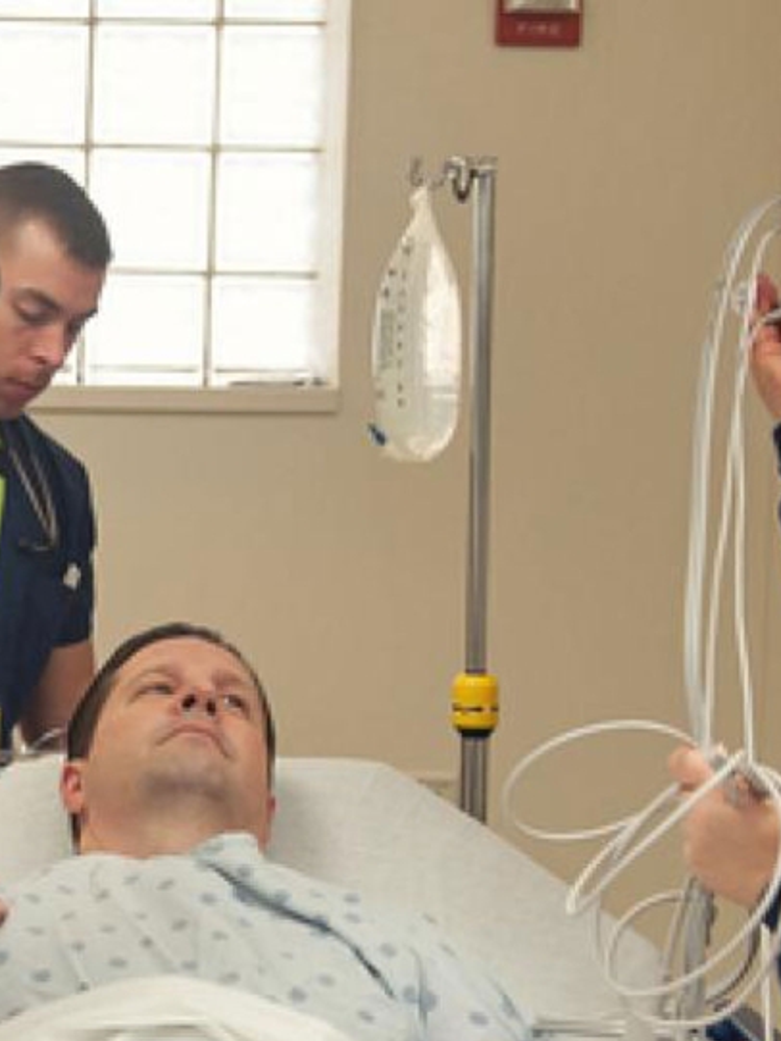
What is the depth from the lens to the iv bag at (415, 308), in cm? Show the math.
Edge pixels: (420, 185), (415, 463)
True span parallel to the image plane ≈ 33.6 cm
Span in pixels = √((420 − 415)² + (463 − 185)²) = 278 px
Focal length ≈ 2520 px
Depth = focal length × true span / span in pixels = 2520 × 33.6 / 278 = 304.6 cm
